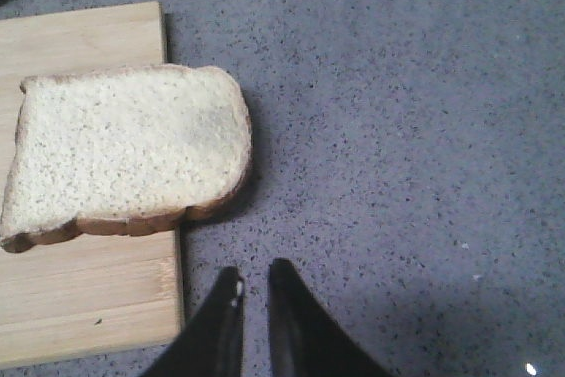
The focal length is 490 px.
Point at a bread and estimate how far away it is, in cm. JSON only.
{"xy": [125, 152], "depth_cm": 28.3}
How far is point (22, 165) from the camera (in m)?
0.282
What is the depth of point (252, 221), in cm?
29.4
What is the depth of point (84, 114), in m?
0.298
